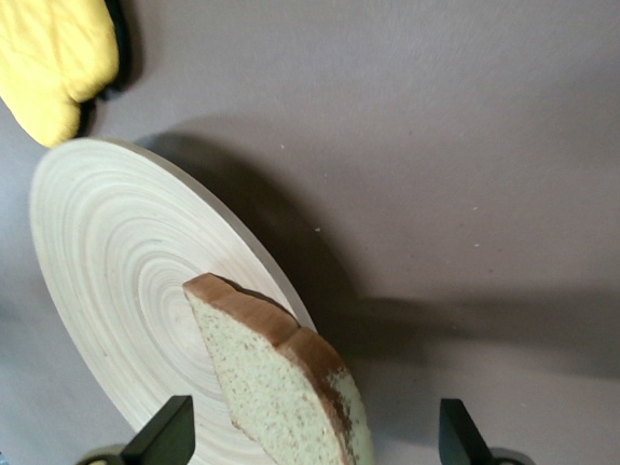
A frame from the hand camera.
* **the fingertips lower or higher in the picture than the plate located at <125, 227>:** lower
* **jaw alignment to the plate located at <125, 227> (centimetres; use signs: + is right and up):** -14.3, +6.4
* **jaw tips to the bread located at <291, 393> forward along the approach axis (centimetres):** 2.6
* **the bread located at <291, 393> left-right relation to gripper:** left
